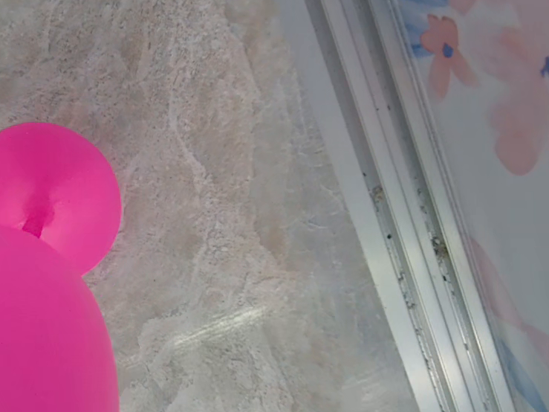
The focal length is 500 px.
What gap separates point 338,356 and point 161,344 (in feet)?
0.345

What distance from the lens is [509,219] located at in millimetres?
335

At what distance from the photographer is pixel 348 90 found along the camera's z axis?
1.066 feet

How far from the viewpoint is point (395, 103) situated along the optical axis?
348 mm

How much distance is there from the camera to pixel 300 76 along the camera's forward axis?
0.300 meters

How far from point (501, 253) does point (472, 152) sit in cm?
6.1

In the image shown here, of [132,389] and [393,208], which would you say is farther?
[393,208]

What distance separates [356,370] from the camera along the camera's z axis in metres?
0.320

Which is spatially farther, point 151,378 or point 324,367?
point 324,367

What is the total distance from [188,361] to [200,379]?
0.013 m

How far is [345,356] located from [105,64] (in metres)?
0.212

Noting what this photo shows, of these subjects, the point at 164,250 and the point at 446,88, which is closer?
the point at 164,250

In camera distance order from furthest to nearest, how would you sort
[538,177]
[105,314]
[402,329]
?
1. [402,329]
2. [538,177]
3. [105,314]

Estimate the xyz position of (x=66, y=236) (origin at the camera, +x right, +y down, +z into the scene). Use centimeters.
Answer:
(-9.4, 1.3, 21.1)

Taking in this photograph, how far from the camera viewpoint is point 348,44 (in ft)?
1.066

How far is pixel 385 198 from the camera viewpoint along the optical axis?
341 mm

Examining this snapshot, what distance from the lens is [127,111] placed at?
27.5 centimetres

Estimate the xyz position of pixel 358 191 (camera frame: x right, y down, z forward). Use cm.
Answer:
(4.4, -0.7, 32.4)

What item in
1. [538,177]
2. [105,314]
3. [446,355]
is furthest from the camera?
[446,355]

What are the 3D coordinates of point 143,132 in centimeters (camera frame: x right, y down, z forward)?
(-7.5, -3.9, 27.8)

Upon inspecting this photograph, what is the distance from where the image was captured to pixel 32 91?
26.0 centimetres

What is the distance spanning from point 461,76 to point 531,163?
58 millimetres

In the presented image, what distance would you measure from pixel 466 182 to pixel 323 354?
0.439 ft
